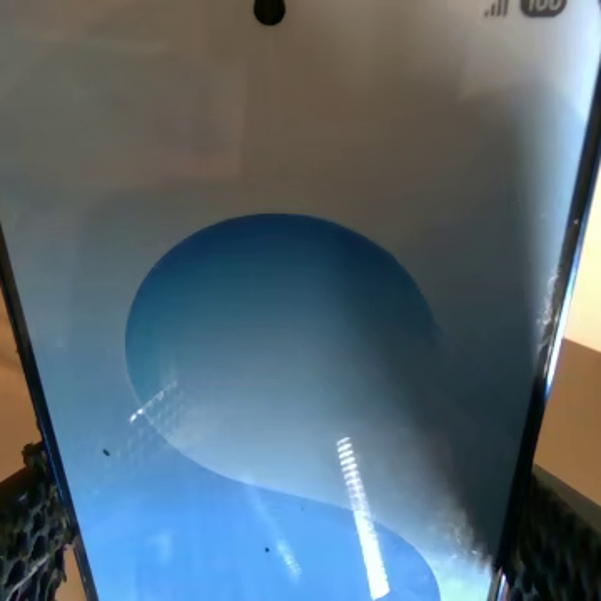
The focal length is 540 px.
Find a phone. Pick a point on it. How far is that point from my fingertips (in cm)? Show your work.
Where the fingertips would meet: at (285, 492), depth ≈ 9.5 cm
Phone: at (284, 176), depth ≈ 6.8 cm
Forward = object depth - fingertip depth = 6.8 - 9.5 = -2.7 cm
Right of the fingertips ≈ 0.0 cm
Down from the fingertips ≈ -4.9 cm
Distance = √(forward² + right² + down²) = √((-2.7)² + 0.0² + (-4.9)²) = 5.6 cm
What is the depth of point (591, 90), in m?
0.061
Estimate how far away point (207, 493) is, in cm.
8.6
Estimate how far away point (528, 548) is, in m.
0.085
